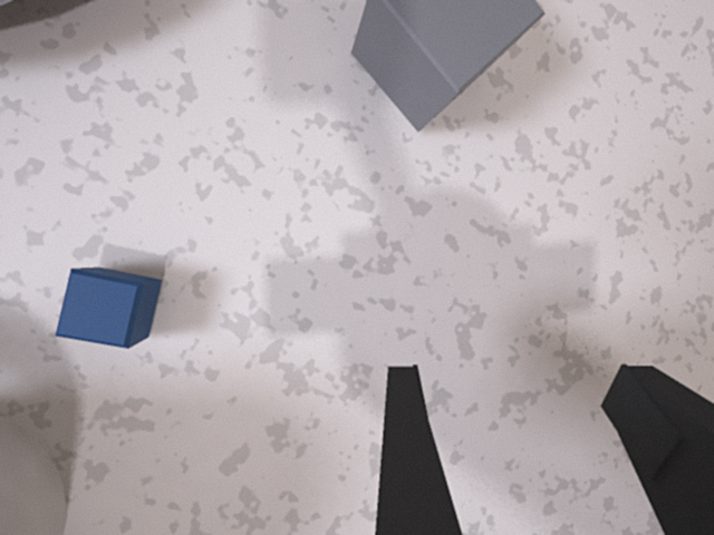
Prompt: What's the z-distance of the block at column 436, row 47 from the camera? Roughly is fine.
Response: That's 10 cm.

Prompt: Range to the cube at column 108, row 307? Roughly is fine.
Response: The camera is 11 cm from the cube at column 108, row 307.

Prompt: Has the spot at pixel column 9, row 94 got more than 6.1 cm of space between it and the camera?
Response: yes

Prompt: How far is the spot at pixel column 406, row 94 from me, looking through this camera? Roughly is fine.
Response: Close to 12 cm.

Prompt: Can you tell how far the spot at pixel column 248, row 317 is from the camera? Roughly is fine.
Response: 13 cm.

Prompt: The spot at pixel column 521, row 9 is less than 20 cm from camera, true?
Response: yes

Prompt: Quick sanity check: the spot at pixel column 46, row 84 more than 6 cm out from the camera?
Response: yes

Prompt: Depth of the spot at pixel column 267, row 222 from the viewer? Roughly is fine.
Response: Around 13 cm.

